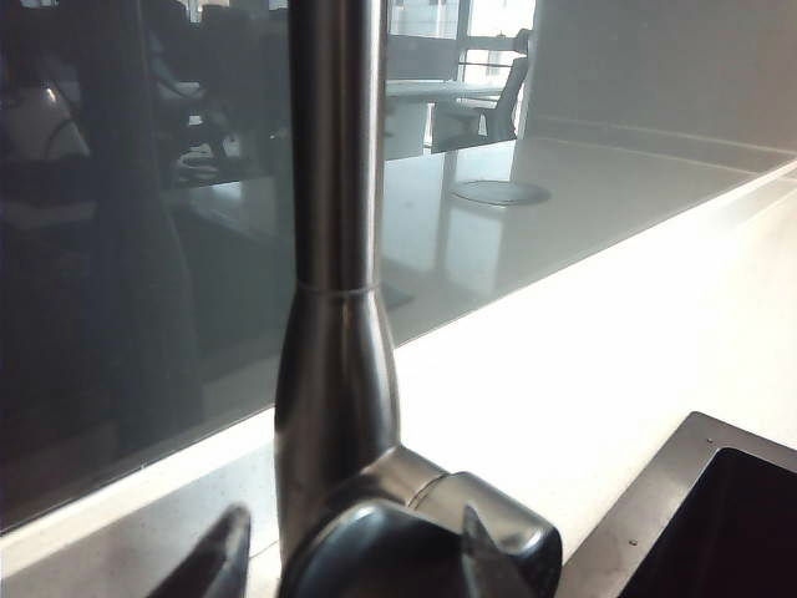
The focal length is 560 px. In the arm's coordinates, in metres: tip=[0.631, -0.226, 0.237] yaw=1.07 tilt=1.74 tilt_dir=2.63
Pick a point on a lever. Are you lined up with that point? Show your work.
Lever: at (424, 537)
Spot straight below the gripper: (353, 527)
Offset right in the image ≈ 0.012 m
Offset up in the image ≈ 0.005 m
Image right, in the arm's axes = (cos(yaw), sin(yaw)) = (cos(1.07), sin(1.07)) = (0.480, 0.877)
Image up, in the arm's axes = (-sin(yaw), cos(yaw)) = (-0.877, 0.480)
Move = offset right * image right + offset up * image up = 0.012 * (0.480, 0.877) + 0.005 * (-0.877, 0.480) = (0.001, 0.013) m
New position = tip + move = (0.631, -0.226) + (0.001, 0.013) = (0.632, -0.213) m
Length of the move = sqrt(0.001^2 + 0.013^2) = 0.013 m
Lined up (within 0.02 m)? 0.013 < 0.02, so yes
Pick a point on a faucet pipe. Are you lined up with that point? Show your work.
Faucet pipe: at (334, 249)
Spot straight below the gripper: (353, 527)
Offset right in the image ≈ -0.011 m
Offset up in the image ≈ 0.075 m
Image right, in the arm's axes = (cos(yaw), sin(yaw)) = (cos(1.07), sin(1.07)) = (0.480, 0.877)
Image up, in the arm's axes = (-sin(yaw), cos(yaw)) = (-0.877, 0.480)
Move = offset right * image right + offset up * image up = -0.011 * (0.480, 0.877) + 0.075 * (-0.877, 0.480) = (-0.071, 0.026) m
New position = tip + move = (0.631, -0.226) + (-0.071, 0.026) = (0.560, -0.200) m
Length of the move = sqrt((-0.071)^2 + 0.026^2) = 0.076 m
Lined up (within 0.02 m)? 0.076 >= 0.02, so no
